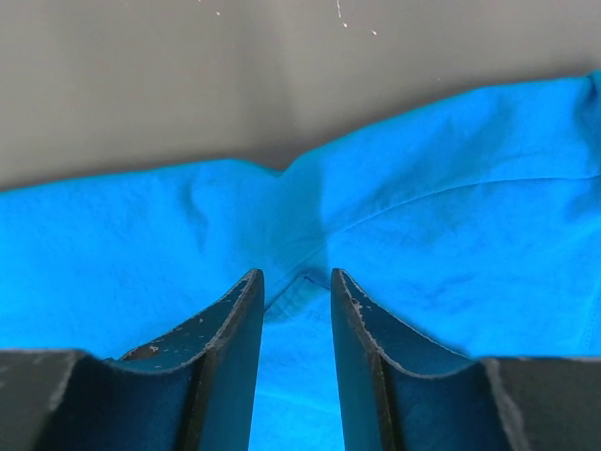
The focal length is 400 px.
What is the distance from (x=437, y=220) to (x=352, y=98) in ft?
0.20

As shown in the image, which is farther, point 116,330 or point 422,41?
point 116,330

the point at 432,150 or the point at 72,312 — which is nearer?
the point at 432,150

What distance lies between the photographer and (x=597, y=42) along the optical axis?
0.16 meters

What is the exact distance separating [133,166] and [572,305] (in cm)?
20.1

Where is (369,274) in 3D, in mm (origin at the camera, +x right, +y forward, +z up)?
(30, 169, -21)

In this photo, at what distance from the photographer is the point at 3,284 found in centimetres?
17.4

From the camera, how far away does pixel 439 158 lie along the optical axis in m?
0.15

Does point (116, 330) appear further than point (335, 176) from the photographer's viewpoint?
Yes

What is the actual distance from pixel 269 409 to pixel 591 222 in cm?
15.8

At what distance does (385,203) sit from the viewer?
15.8 cm

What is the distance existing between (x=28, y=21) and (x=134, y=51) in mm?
41

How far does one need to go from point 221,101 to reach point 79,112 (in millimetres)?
58

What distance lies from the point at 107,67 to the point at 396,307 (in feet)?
0.52

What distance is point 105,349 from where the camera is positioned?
0.597 ft

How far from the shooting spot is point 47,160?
6.54 inches

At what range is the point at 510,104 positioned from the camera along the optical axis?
148 mm

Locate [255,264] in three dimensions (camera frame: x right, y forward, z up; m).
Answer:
(-0.019, 0.168, -0.016)

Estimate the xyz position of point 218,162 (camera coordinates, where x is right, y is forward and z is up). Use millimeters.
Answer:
(-33, 160, 25)

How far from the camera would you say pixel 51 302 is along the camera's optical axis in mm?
176

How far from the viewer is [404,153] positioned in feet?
0.51
